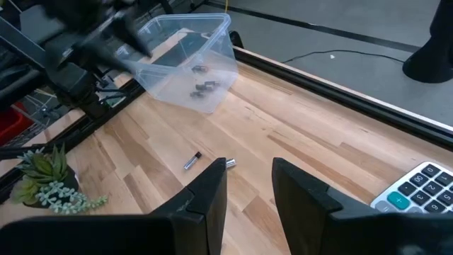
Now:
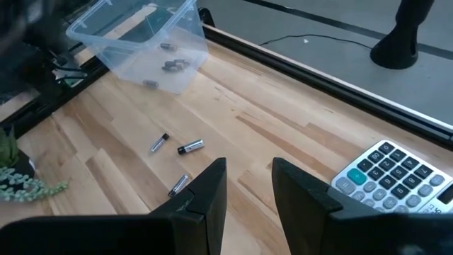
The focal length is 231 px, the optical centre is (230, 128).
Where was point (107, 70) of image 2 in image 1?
[144, 91]
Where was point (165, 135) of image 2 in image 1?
[197, 154]
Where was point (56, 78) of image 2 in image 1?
[100, 99]
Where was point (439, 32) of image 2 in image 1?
out of view
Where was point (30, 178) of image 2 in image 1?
[75, 191]
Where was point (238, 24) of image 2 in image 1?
[263, 42]
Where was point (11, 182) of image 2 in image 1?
[60, 195]
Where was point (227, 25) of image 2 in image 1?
[253, 44]
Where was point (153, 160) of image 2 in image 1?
[186, 177]
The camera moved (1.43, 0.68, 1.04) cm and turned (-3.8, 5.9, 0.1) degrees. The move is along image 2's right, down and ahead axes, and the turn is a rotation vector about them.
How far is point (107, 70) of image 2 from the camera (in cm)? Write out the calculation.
Match in image 1: (144, 91)
Lens distortion: small
Without the rotation = (144, 91) rotated by (3.8, -5.9, -0.1) degrees = (114, 73)
Shift in x = 114 − 107 = 7 px, too small to triangulate
Depth by eye ≈ 62.7 cm
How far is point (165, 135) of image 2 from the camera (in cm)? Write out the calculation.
Match in image 1: (197, 154)
Lens distortion: small
Without the rotation = (197, 154) rotated by (3.8, -5.9, -0.1) degrees = (173, 139)
Shift in x = 173 − 165 = 8 px, too small to triangulate
Depth by eye ≈ 45.2 cm
